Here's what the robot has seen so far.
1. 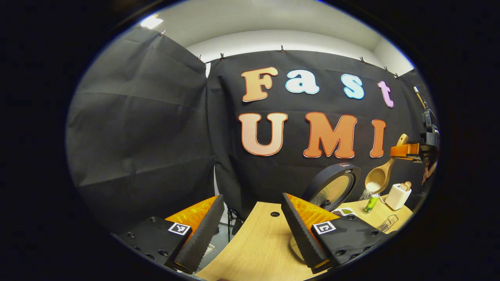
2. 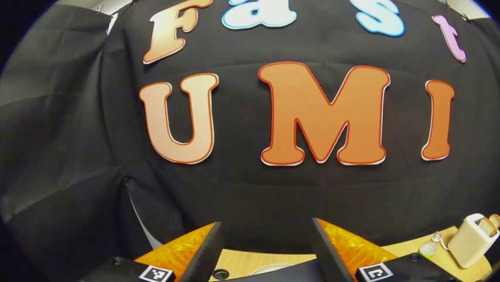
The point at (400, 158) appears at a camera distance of 16.4 inches.
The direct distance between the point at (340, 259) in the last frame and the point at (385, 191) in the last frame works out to 20.4 inches.
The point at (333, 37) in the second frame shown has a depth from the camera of 16.7 inches.
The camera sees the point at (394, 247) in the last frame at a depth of 16.7 inches.
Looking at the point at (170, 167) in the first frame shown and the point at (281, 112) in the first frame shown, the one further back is the point at (281, 112) in the first frame shown.
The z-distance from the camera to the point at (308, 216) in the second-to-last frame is 3.4 inches.
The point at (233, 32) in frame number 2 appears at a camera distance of 19.3 inches.
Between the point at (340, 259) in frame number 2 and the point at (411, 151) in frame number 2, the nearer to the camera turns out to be the point at (340, 259) in frame number 2.
